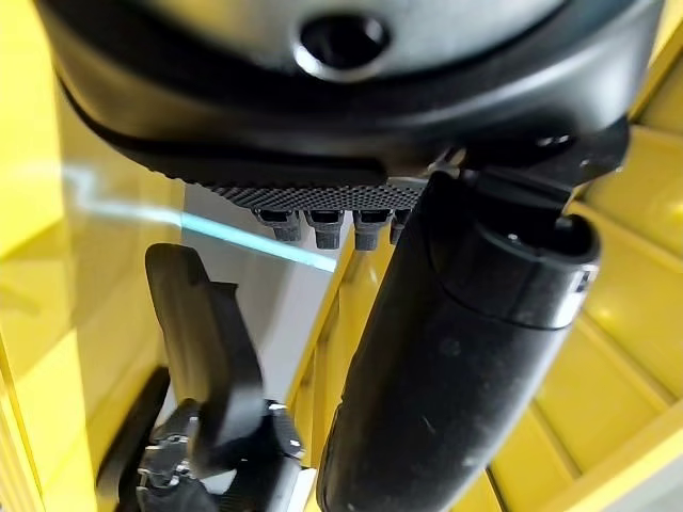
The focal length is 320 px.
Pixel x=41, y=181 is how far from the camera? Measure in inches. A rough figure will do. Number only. 4
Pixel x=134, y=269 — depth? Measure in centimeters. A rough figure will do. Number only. 19
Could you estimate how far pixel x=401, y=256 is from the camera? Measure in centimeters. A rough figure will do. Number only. 8
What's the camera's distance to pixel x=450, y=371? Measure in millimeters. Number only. 81
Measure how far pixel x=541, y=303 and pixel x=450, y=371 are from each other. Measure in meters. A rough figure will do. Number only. 0.03
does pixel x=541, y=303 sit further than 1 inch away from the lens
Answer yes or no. Yes.
